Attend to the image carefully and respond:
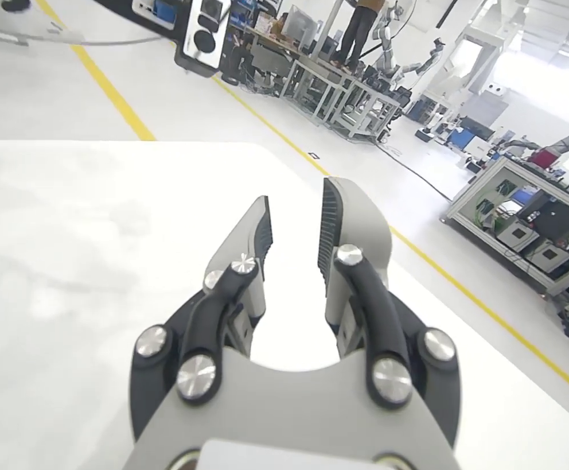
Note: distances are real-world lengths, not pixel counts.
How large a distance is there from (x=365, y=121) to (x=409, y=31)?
7.047 ft

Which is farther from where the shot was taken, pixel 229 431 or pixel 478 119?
pixel 478 119

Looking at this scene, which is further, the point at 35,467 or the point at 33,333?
the point at 33,333

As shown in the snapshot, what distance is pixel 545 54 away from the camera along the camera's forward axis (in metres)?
4.462

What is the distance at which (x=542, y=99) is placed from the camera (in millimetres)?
4659

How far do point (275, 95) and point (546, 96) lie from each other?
559.2 cm

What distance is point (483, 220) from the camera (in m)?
2.750

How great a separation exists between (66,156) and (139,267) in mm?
229

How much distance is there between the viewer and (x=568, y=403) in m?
1.559

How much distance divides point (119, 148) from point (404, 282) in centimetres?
60.0

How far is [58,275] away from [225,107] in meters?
2.825

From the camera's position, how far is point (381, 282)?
3.23 inches

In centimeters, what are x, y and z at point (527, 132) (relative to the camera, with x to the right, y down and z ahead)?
(501.3, -210.2, 477.3)

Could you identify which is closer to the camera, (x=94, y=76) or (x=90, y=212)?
(x=90, y=212)

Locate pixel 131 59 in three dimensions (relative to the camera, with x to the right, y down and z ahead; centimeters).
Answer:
(-158.3, -181.1, 246.6)

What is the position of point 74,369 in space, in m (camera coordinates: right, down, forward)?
(-0.173, 0.108, 0.240)

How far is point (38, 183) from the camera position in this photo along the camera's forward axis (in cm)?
33.8

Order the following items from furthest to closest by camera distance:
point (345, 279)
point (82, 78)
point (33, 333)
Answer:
point (82, 78), point (33, 333), point (345, 279)

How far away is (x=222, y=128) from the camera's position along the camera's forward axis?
2.288 meters

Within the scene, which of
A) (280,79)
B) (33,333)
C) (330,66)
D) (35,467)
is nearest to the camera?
(35,467)

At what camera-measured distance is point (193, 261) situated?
14.14 inches

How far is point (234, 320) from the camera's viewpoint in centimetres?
8.0

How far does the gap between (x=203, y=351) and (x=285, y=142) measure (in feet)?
9.301
